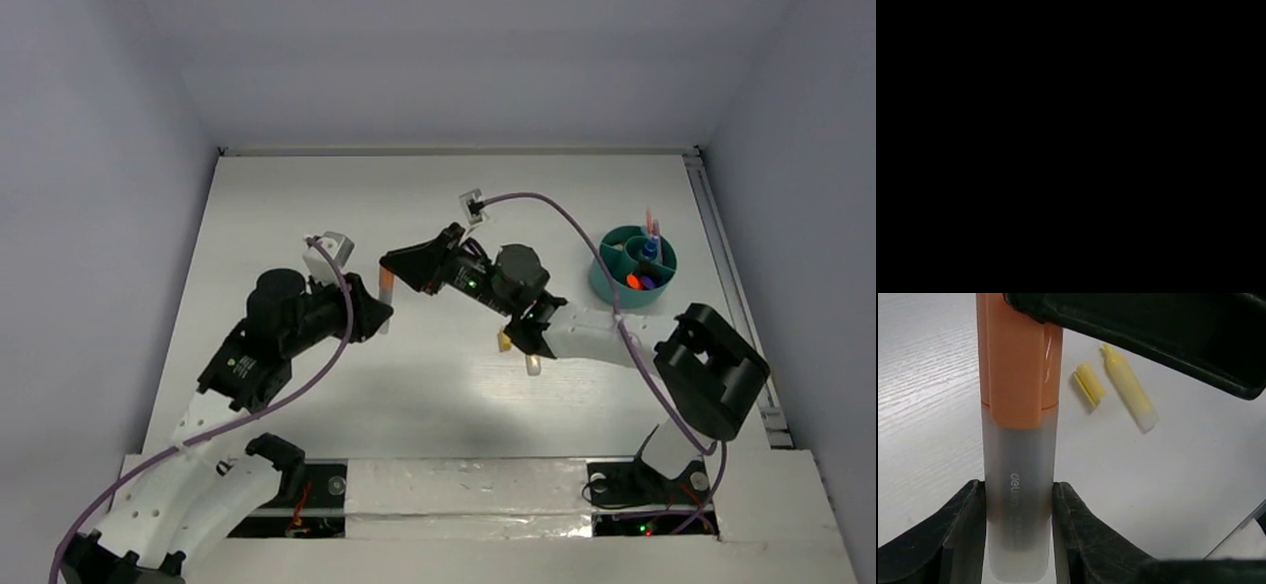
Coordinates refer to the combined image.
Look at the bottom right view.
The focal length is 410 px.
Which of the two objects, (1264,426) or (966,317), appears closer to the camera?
(966,317)

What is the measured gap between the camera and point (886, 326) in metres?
0.342

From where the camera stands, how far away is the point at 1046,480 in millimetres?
138

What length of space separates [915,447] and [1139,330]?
0.267 meters

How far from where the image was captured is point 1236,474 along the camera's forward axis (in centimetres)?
50.7

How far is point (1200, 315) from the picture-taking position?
11.0cm

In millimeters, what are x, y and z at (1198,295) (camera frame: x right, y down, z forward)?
(32, -36, 107)

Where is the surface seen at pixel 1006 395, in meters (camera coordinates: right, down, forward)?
(-0.019, -0.012, 0.118)

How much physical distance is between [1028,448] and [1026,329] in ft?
0.127

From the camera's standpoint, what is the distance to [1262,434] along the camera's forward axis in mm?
549

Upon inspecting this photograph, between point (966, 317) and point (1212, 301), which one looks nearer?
point (1212, 301)

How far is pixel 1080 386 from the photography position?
1.395 feet

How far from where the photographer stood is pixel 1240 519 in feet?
1.612

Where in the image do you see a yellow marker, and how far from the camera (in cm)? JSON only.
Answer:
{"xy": [1129, 386], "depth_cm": 44.9}

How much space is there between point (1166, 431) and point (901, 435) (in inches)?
11.12

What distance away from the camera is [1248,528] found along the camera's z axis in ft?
1.615

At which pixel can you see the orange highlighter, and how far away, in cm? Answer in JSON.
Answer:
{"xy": [1017, 386], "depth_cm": 11.7}

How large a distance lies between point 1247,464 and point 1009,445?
45.9 cm
